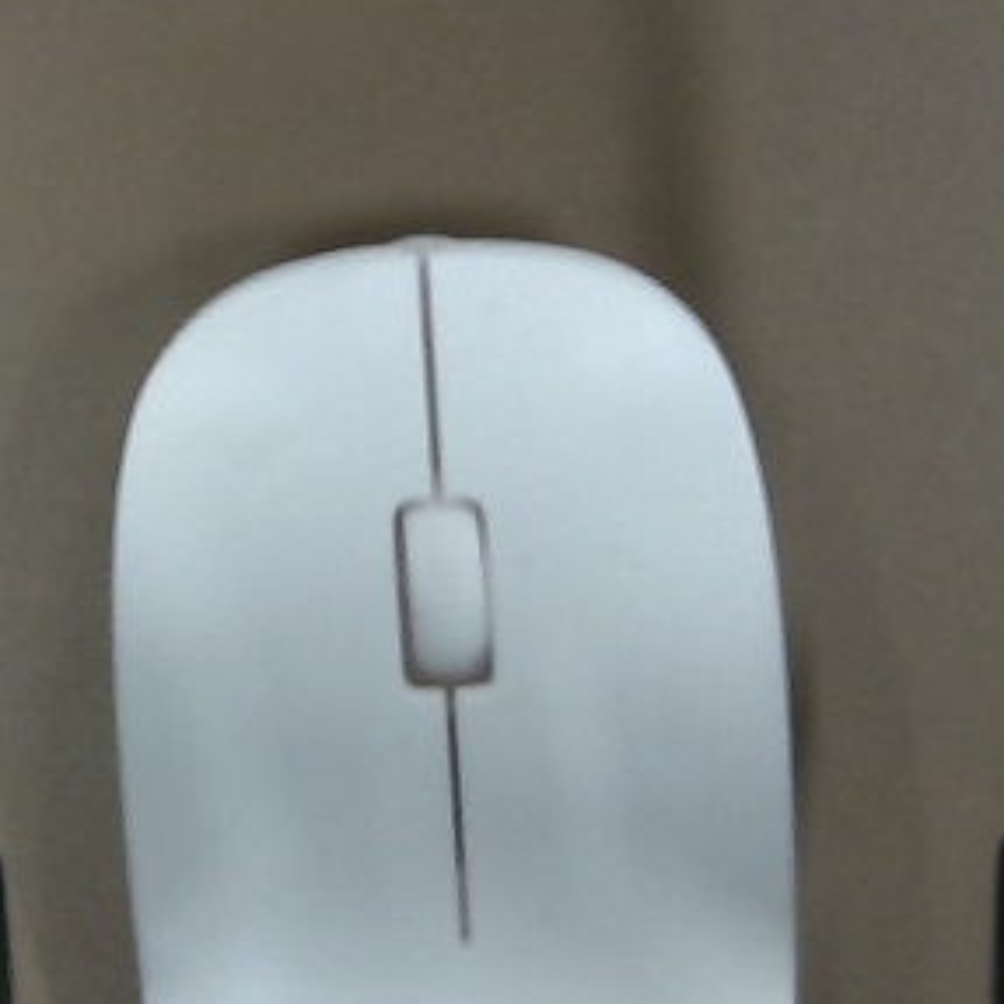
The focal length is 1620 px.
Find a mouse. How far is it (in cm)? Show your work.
Location: (453, 697)
Edges: (118, 696), (786, 683)
Size in the image = sqrt((786 - 118)^2 + (696 - 683)^2) = 668 px
Physical size: about 5.6 cm
Depth = focal length * physical size / size in the image = 1620 * 5.6 / 668 = 13.6 cm
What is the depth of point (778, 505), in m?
0.153
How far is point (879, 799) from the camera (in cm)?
16.0
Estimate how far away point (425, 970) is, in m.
0.139
